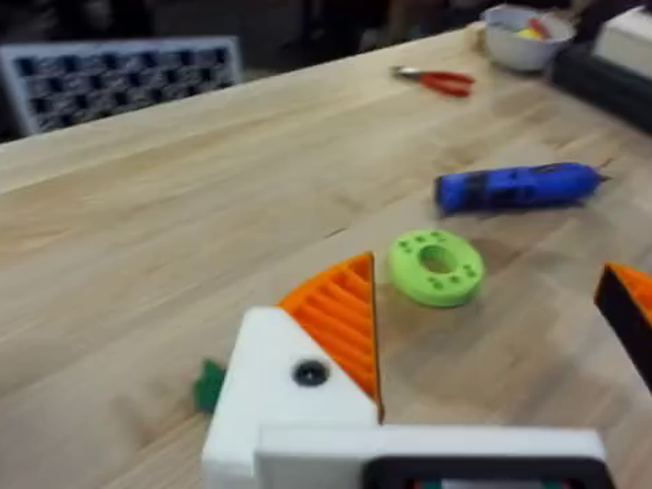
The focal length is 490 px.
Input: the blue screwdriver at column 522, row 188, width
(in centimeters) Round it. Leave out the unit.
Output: 4
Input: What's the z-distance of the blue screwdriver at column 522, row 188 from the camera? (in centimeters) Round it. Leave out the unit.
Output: 54
